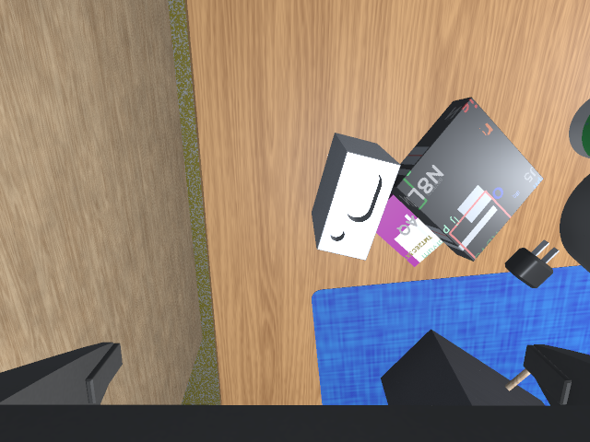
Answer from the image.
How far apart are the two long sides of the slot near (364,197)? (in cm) 2
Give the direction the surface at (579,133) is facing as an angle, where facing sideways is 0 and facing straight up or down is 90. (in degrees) 1
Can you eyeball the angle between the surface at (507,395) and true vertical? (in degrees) 0
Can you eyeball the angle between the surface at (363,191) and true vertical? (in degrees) 90
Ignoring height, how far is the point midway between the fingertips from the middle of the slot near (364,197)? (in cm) 4
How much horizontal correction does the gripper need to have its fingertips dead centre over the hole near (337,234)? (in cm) 4
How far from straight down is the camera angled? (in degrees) 22
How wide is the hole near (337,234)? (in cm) 1
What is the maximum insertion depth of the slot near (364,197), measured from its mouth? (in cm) 1
